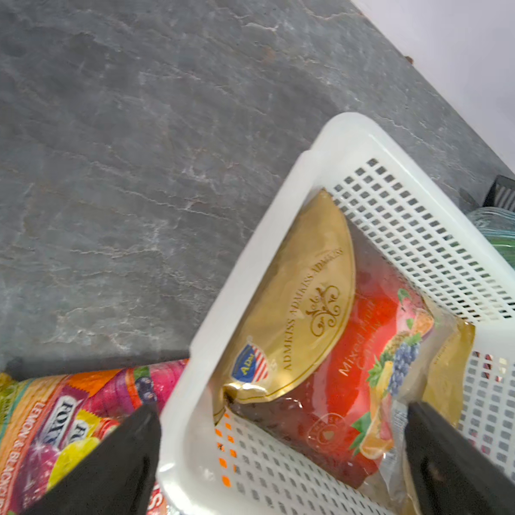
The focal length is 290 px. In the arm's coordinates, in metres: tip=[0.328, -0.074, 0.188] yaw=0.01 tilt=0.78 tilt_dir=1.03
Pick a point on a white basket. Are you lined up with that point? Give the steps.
White basket: pixel (228, 471)
Going straight down, the gripper lands at: (185, 350)
Gap right in the picture ≈ 0.014 m
Gap up in the picture ≈ -0.057 m
Picture right, in the arm's axes = (cos(yaw), sin(yaw)) = (cos(0.01), sin(0.01)) = (1.000, 0.010)
Picture up, in the arm's axes = (-sin(yaw), cos(yaw)) = (-0.010, 1.000)
Move = gap right × picture right + gap up × picture up = 0.014 × (1.000, 0.010) + (-0.057) × (-0.010, 1.000) = (0.015, -0.057) m
Goal = tip + move = (0.328, -0.074) + (0.015, -0.057) = (0.343, -0.131) m
Distance to move = √(0.015² + (-0.057)²) = 0.059 m
Lined up (within 0.02 m)? 0.059 ≥ 0.02, so no
